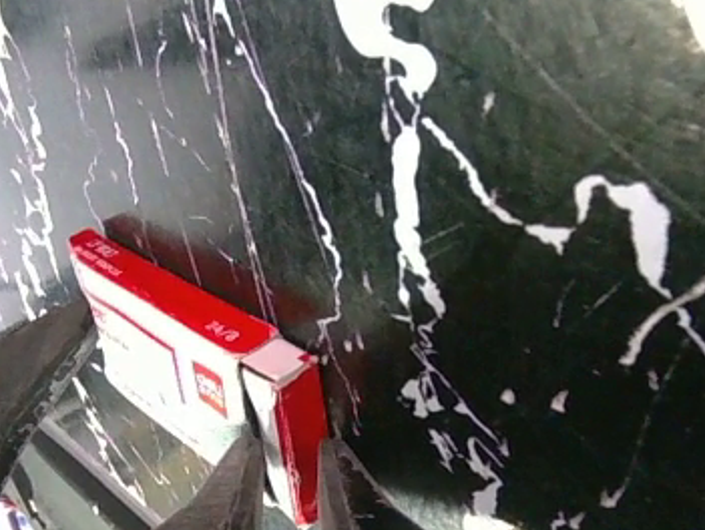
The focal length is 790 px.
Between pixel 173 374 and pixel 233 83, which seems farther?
pixel 173 374

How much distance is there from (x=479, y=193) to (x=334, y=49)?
0.026 meters

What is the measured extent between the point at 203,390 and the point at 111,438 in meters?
0.127

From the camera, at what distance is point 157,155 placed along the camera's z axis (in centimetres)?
14.7

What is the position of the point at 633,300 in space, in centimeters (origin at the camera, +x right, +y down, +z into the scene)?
(3.0, 0.4, 8.5)

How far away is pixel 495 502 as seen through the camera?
11.8 centimetres

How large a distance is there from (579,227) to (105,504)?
29.5 cm

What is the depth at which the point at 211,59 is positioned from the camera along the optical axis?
0.122m

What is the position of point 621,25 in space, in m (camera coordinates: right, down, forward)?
(0.024, -0.021, 0.074)

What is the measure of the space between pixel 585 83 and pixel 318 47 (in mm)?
38

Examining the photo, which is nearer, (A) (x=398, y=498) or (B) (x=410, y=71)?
(B) (x=410, y=71)

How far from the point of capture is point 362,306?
12.1cm

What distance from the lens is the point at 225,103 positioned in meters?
0.124

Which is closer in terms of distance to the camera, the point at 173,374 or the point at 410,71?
the point at 410,71

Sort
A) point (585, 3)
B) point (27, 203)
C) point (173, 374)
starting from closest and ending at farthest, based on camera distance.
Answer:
1. point (585, 3)
2. point (173, 374)
3. point (27, 203)

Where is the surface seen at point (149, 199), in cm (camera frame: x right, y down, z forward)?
(-4.1, -1.3, 15.8)

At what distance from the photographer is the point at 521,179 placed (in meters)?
0.089

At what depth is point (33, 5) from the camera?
0.158 metres

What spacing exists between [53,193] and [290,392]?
3.86 inches

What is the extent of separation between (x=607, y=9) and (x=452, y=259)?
1.46 inches

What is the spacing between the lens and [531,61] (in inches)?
3.23

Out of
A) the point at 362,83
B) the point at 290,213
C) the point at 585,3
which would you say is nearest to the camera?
the point at 585,3

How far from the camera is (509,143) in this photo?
88 mm
